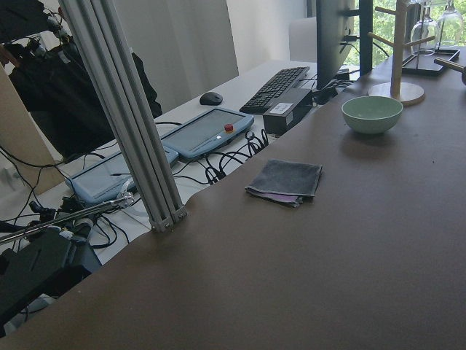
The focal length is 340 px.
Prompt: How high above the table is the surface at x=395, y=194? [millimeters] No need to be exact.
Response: approx. 0 mm

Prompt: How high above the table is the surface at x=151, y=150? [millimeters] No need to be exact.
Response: approx. 158 mm

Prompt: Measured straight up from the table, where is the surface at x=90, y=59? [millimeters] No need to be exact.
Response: approx. 322 mm

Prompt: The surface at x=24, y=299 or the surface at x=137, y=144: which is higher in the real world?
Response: the surface at x=137, y=144

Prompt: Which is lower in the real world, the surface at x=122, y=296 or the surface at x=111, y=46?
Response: the surface at x=122, y=296

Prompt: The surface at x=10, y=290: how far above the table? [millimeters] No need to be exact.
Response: approx. 21 mm

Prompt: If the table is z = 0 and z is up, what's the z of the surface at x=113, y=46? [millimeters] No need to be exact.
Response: approx. 327 mm

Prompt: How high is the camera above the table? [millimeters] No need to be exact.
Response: approx. 408 mm

